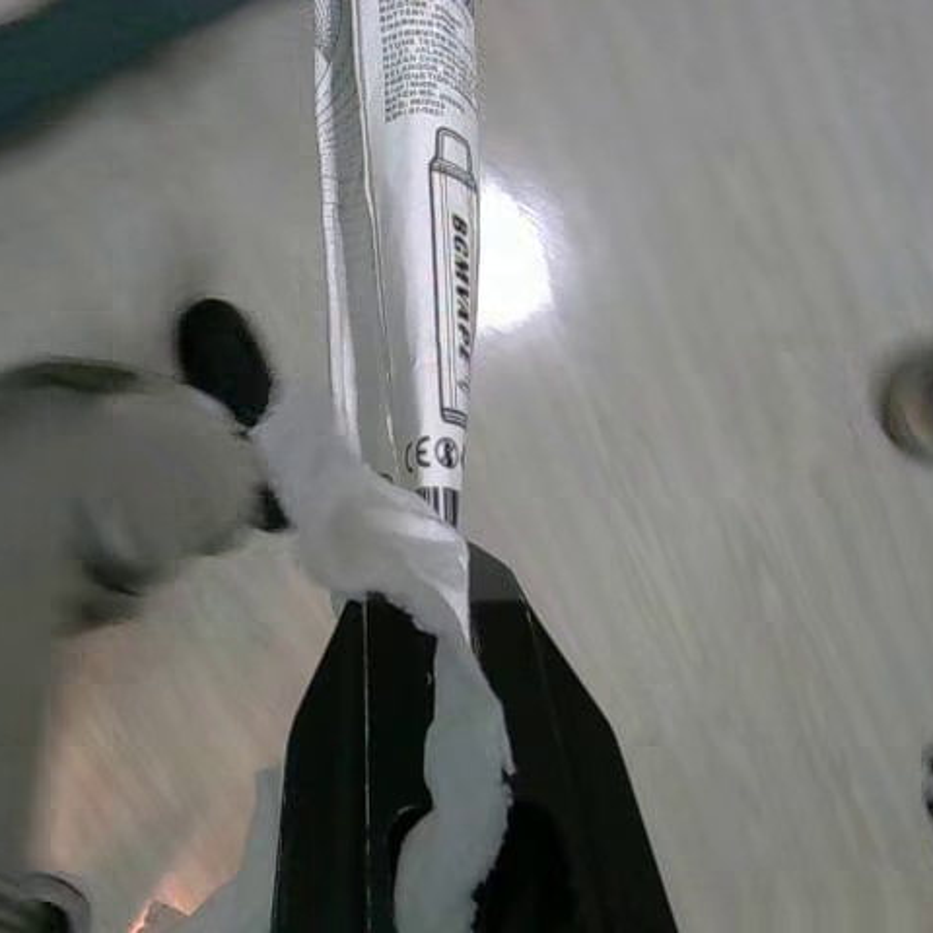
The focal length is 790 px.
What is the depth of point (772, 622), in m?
0.704
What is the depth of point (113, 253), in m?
0.641
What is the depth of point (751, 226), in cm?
65.7
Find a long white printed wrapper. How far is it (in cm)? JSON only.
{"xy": [397, 76], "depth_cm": 13.5}
